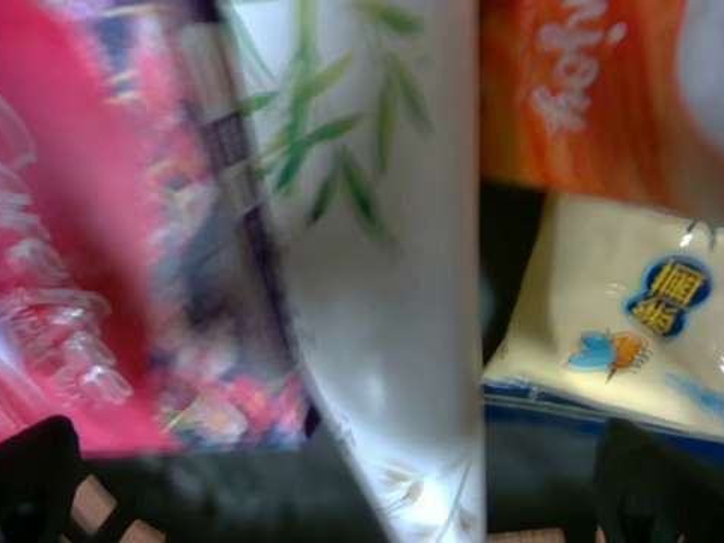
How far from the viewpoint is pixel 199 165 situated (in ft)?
0.29

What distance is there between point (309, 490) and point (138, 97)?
0.554 ft

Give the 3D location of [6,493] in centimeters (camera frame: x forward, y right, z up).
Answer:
(7.0, -5.4, -3.4)

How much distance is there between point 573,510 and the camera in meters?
0.17

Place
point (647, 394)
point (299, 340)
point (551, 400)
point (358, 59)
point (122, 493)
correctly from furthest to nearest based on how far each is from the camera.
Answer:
point (122, 493) > point (551, 400) > point (647, 394) > point (299, 340) > point (358, 59)

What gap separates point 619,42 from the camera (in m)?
0.09

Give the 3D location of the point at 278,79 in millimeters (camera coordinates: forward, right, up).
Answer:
(82, -14, 33)

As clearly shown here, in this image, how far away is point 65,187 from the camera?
94 mm

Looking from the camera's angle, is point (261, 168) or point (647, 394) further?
point (647, 394)

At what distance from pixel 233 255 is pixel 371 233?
0.03 metres

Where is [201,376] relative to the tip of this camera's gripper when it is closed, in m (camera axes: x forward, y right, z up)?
(0.017, -0.030, 0.010)

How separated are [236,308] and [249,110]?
1.59 inches

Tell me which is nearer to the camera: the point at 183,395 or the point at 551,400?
the point at 183,395

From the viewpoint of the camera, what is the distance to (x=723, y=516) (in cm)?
6.5

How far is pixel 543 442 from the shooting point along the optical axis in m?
0.17

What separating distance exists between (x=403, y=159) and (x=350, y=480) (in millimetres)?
152

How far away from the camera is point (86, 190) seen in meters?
0.09

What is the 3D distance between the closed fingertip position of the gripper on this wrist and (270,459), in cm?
11.5

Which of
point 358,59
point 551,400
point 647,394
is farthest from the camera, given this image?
point 551,400

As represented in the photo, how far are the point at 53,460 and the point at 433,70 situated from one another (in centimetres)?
9.3

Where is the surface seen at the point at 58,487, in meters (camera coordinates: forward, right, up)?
(0.083, -0.054, -0.039)

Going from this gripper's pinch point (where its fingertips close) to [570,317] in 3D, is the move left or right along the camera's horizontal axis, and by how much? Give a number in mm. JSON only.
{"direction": "right", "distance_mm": 62}

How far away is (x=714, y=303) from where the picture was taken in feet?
0.40

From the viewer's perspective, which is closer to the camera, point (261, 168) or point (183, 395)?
point (261, 168)

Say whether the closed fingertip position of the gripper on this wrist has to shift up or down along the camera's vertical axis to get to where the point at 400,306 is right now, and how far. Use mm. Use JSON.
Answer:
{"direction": "up", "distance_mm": 27}

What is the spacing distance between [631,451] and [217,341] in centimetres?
8.1

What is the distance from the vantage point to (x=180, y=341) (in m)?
0.11
